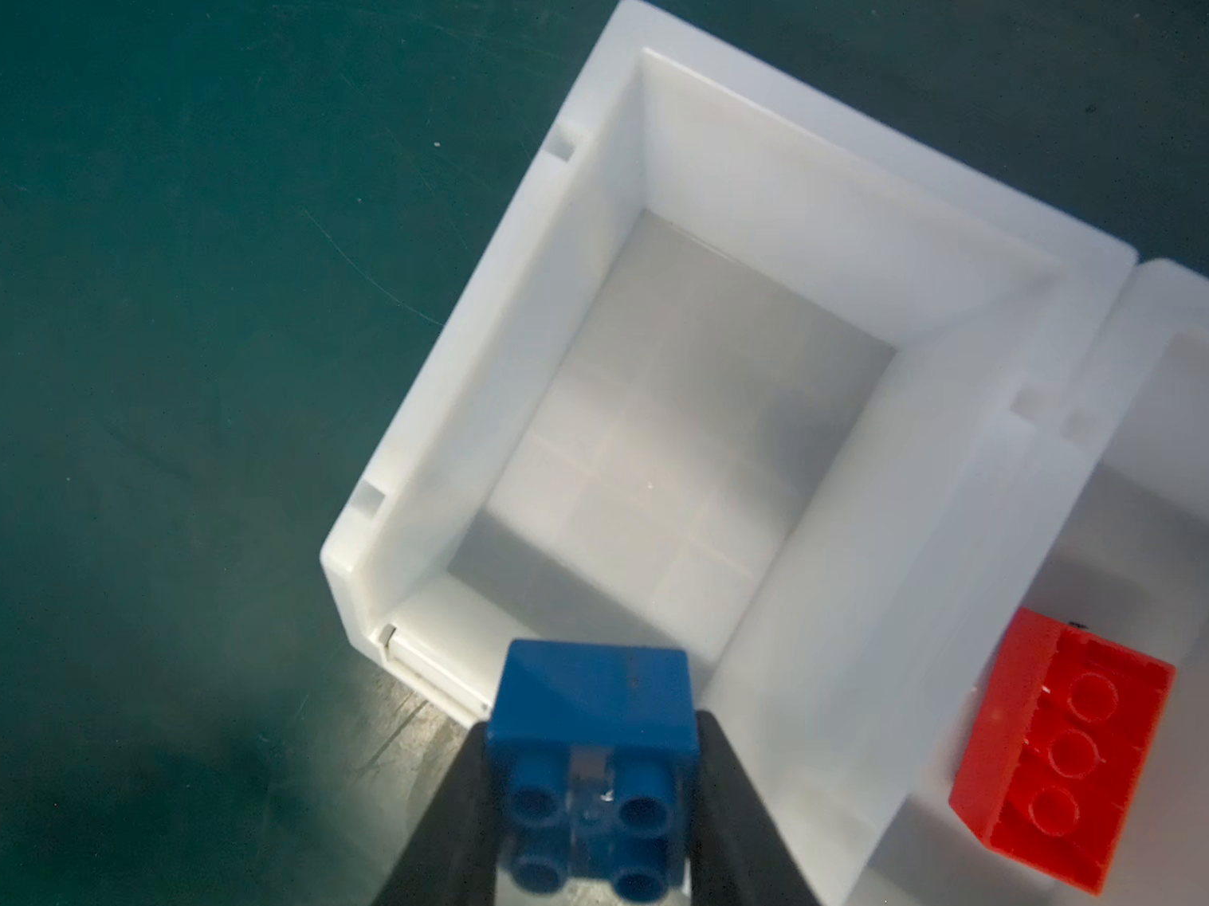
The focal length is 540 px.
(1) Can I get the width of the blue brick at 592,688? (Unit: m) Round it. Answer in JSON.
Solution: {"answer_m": 0.03}
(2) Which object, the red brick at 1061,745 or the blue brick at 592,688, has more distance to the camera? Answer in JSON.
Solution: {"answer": "red brick"}
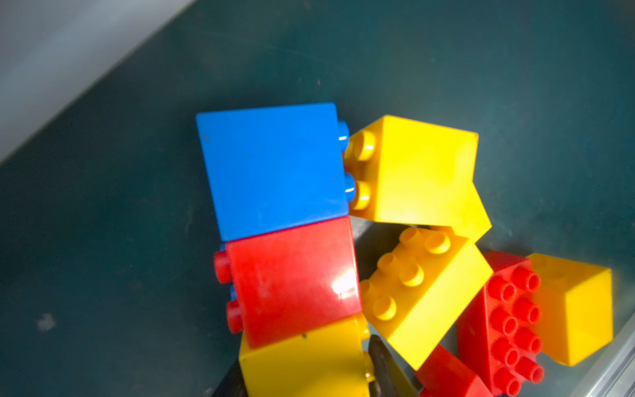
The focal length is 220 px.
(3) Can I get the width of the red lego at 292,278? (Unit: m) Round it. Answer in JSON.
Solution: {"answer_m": 0.04}
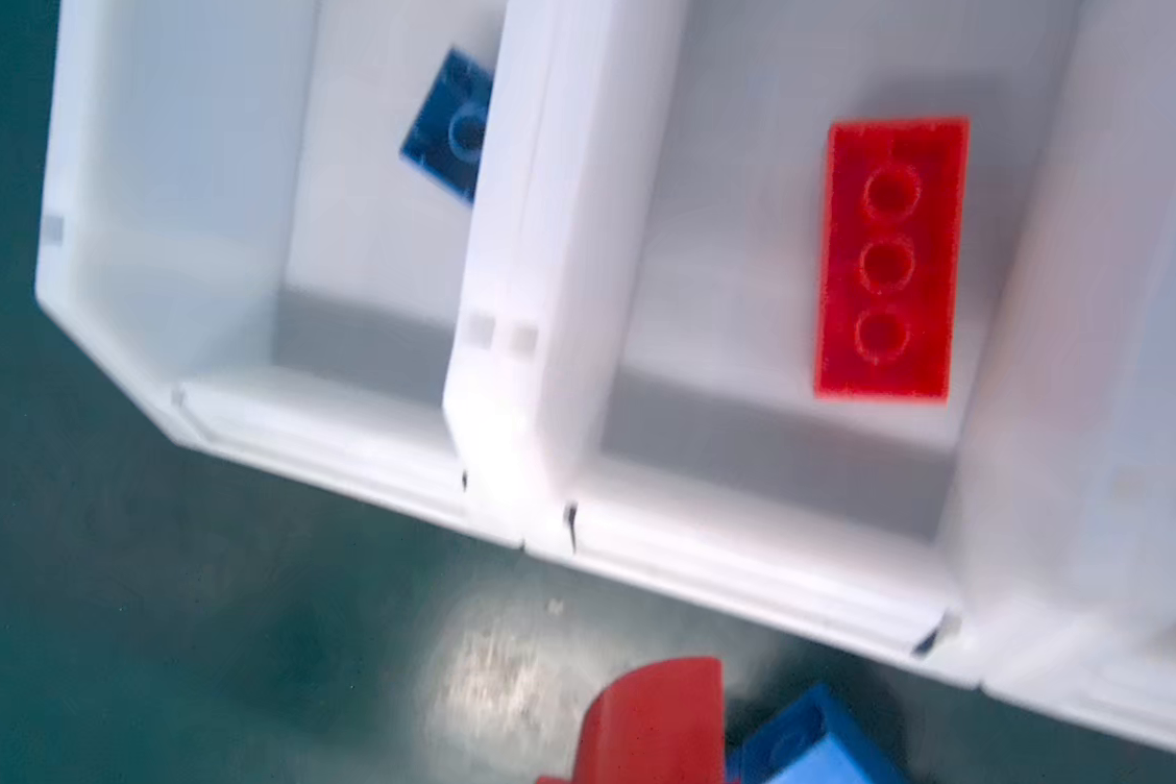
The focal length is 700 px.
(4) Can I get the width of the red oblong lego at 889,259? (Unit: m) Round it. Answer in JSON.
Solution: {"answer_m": 0.03}
